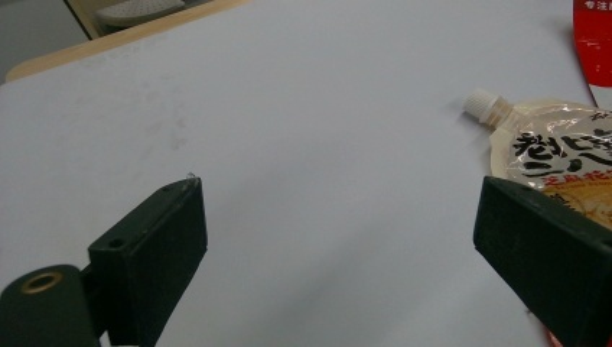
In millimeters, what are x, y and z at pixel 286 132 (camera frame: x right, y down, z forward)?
(-14, -30, 227)

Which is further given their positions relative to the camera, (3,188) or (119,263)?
(3,188)

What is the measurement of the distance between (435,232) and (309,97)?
0.139 m

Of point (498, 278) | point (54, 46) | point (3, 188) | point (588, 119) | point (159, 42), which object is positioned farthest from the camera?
point (54, 46)

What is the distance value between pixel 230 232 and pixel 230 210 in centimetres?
1.5

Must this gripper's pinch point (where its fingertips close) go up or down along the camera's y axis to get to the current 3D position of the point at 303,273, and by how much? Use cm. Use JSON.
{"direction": "down", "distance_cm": 4.4}

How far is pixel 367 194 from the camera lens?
0.617 feet

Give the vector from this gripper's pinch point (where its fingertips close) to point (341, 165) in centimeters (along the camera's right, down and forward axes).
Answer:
(1.3, -1.3, 9.1)

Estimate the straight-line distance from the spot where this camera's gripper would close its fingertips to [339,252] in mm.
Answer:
64

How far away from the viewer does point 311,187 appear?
19.5cm

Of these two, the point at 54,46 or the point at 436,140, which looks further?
the point at 54,46

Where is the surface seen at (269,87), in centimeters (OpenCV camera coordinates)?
(-3.1, -7.2, 26.3)

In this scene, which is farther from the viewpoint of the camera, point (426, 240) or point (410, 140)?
point (410, 140)

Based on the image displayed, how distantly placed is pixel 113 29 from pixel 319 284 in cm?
198.3

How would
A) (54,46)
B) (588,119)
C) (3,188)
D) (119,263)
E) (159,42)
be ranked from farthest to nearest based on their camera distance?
1. (54,46)
2. (159,42)
3. (3,188)
4. (588,119)
5. (119,263)

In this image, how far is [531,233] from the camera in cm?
7.3

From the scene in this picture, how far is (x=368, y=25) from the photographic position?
31.5 cm

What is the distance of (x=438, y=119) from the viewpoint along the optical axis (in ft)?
0.732

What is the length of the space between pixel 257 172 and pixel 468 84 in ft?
0.584

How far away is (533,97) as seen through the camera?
22.9 centimetres

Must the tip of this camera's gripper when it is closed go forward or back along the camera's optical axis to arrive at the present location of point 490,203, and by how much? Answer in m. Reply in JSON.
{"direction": "back", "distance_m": 0.028}

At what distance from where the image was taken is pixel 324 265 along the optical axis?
0.163 metres

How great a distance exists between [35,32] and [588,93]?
1440mm

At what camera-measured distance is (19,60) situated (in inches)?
41.74

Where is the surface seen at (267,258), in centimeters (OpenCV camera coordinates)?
(-2.1, 4.5, 16.8)

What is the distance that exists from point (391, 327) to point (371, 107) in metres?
0.153

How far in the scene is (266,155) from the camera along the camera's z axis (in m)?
0.215
